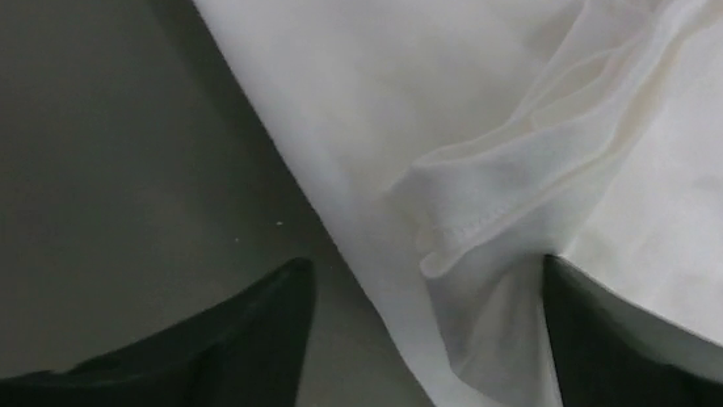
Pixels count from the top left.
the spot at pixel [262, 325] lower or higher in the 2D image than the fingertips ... lower
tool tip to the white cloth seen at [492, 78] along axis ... 2.0 inches
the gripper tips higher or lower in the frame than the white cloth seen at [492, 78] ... lower
